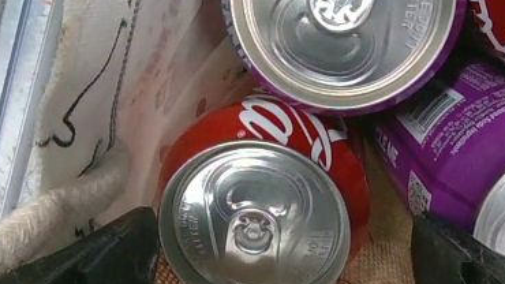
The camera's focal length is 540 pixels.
lateral correction for the red cola can at 258,213 ... 0.009m to the left
depth reading for the red cola can at 258,213 ... 0.132m
